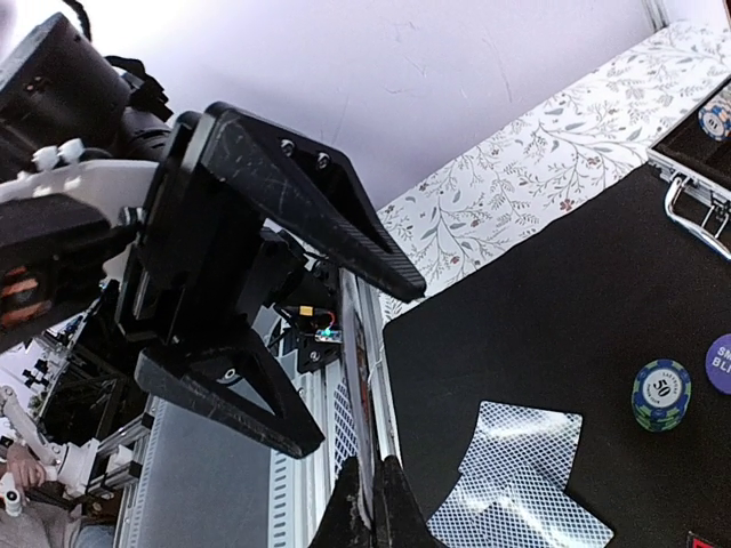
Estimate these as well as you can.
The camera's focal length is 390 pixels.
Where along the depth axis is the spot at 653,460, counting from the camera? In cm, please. ~18.5 centimetres
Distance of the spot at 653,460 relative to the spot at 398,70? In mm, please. ~590 millimetres
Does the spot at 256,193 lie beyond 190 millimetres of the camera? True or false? false
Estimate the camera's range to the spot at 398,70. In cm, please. ~55.4 centimetres
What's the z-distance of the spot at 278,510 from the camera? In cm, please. ~34.8 centimetres
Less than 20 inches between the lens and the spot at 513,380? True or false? true
